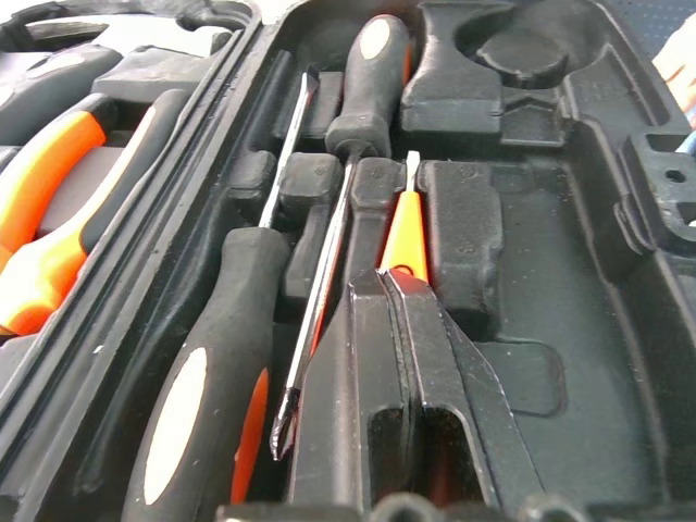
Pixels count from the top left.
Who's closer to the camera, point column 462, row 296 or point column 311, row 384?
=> Point column 311, row 384.
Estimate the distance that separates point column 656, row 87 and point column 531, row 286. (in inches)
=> 3 inches.
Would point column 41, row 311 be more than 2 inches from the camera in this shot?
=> Yes.
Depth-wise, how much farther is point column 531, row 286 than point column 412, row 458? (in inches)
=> 2 inches.
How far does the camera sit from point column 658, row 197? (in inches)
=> 4 inches.
